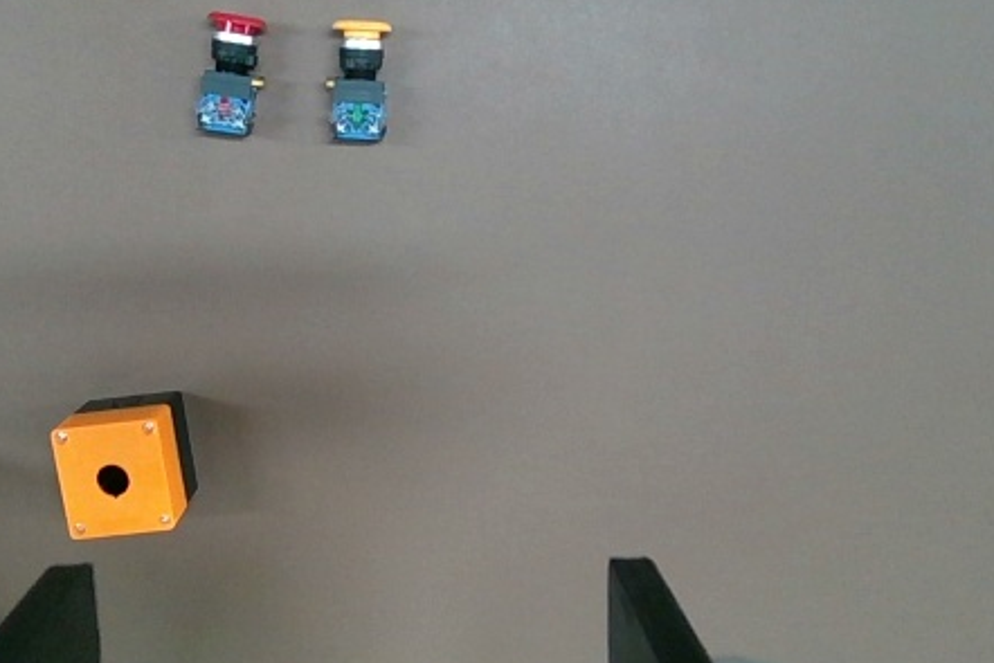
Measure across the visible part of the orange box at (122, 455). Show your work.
Real size ≈ 9.0 cm
Endpoints: (114, 400), (134, 531)
Size in pixels = √((134 − 114)² + (531 − 400)²) = 133 px
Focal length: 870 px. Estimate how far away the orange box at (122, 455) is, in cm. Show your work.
Depth = focal length × real size ÷ size in pixels = 870 × 9.0 ÷ 133 = 58.9 cm
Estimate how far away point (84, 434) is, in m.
0.564
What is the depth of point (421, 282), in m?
0.610
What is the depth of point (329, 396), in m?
0.624
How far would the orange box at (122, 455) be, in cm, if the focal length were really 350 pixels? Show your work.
Depth = focal length × real size ÷ size in pixels = 350 × 9.0 ÷ 133 = 23.7 cm
